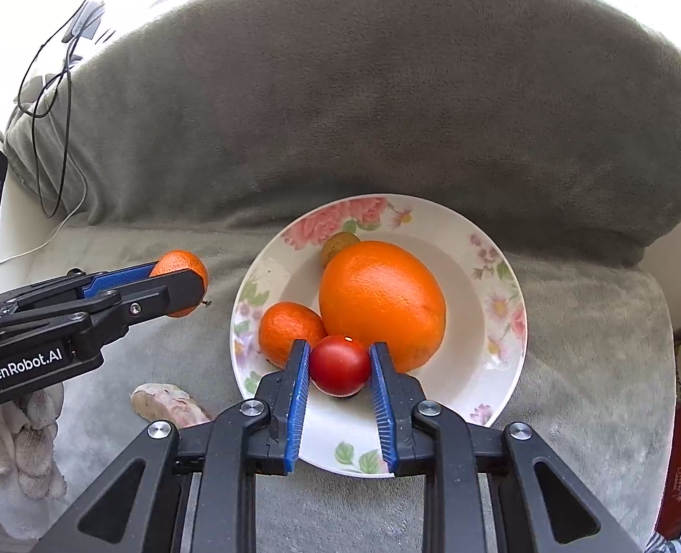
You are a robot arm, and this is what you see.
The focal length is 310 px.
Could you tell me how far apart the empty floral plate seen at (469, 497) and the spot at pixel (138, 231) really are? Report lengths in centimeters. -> can't see any empty floral plate
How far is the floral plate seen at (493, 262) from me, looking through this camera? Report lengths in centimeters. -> 17.6 cm
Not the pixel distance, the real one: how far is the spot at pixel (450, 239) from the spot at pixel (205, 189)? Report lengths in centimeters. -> 21.7 cm
